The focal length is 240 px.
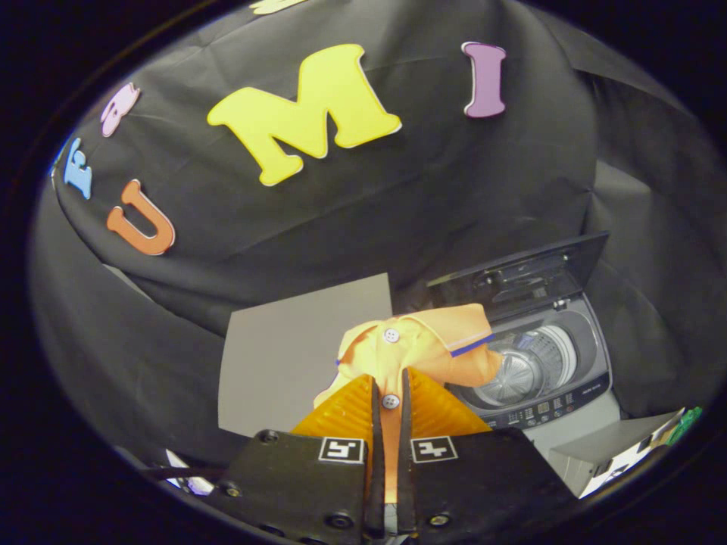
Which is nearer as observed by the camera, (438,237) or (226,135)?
(226,135)

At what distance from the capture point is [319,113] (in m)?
0.405

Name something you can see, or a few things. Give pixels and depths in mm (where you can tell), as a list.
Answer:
- square black-and-white marker tag (341, 450): 59 mm
- grey board (296, 348): 349 mm
- steel drum (538, 367)
- orange shirt (425, 348): 140 mm
- washing machine (569, 378): 315 mm

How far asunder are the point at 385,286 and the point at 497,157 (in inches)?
20.09

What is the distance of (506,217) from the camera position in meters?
0.660

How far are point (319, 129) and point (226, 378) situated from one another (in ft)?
1.982

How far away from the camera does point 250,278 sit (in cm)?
78.9

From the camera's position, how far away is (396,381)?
12.9cm

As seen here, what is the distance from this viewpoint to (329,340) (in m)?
0.340

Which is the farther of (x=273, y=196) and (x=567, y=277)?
(x=273, y=196)

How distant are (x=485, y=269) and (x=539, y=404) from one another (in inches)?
13.50

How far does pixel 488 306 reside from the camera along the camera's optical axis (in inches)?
15.23

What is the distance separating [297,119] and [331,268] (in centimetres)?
52.6

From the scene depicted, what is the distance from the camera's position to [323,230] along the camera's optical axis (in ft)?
2.216

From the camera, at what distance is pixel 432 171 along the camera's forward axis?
554 millimetres

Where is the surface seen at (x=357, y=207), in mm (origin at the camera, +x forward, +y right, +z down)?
(629, -20, -197)

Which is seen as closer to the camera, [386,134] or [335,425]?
[335,425]

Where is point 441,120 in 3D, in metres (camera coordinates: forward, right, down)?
(0.435, 0.166, -0.406)
